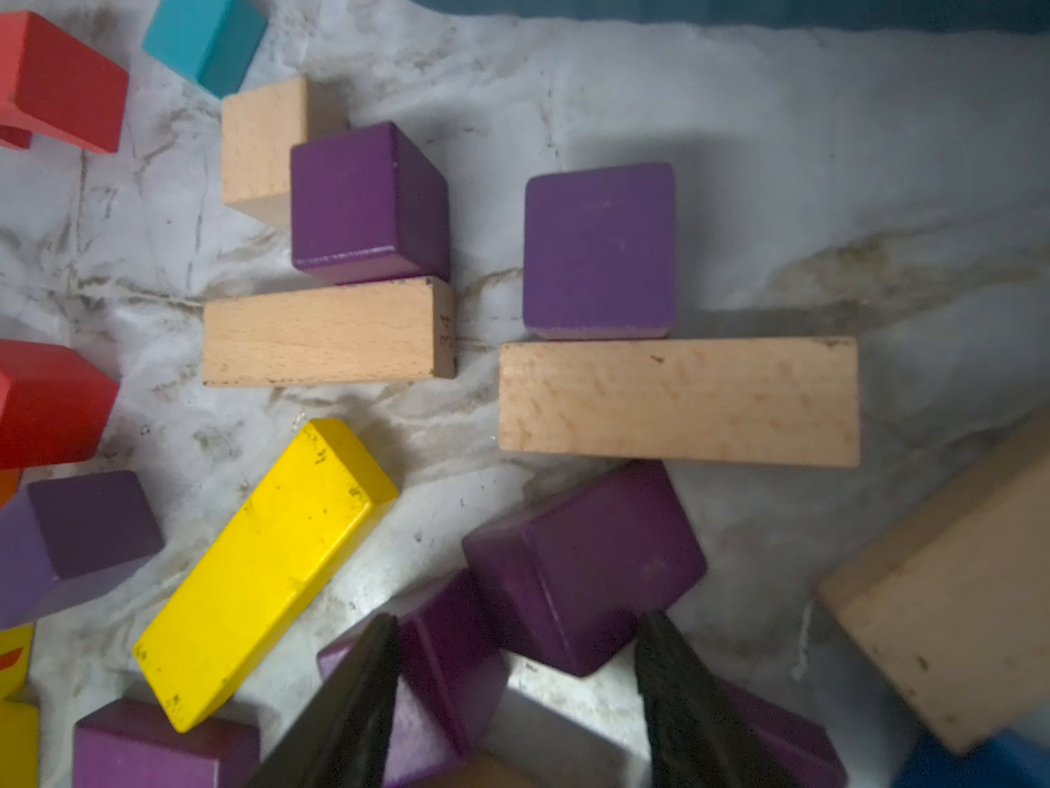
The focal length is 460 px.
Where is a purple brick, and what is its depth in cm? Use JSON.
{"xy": [591, 558], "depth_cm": 9.5}
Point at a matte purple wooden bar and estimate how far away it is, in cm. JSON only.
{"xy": [131, 752], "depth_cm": 13.6}
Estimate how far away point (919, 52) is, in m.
0.102
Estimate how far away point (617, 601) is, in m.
0.095
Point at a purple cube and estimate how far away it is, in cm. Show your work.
Position in the image: (368, 186)
Opposite edges: (291, 206), (447, 200)
Size in the image = √((447 - 291)² + (206 - 200)²) = 156 px
Real size ≈ 3.9 cm
Depth = focal length · real size / size in the image = 460 · 3.9 / 156 = 11.5 cm
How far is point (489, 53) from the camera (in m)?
0.131
